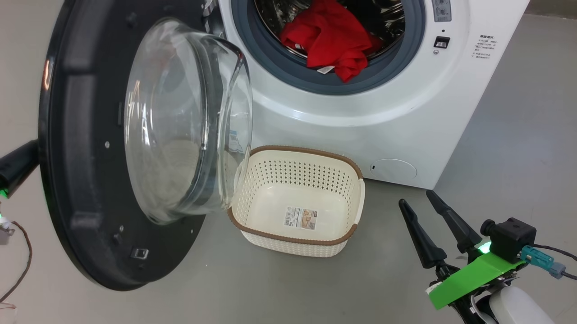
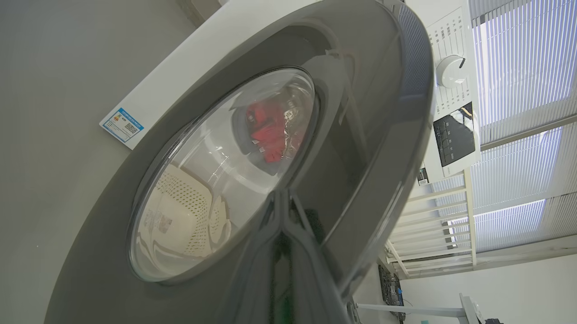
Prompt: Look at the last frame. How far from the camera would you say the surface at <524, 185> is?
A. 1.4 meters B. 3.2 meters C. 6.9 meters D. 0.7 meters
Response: A

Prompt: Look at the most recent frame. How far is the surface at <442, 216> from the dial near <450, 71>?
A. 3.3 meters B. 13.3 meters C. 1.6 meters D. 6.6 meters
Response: C

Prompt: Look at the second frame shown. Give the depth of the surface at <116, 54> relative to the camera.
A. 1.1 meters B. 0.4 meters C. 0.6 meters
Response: C

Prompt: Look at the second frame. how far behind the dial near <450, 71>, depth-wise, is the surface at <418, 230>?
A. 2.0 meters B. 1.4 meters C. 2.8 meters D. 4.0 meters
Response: B

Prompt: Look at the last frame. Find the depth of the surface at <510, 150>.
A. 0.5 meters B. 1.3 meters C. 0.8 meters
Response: B

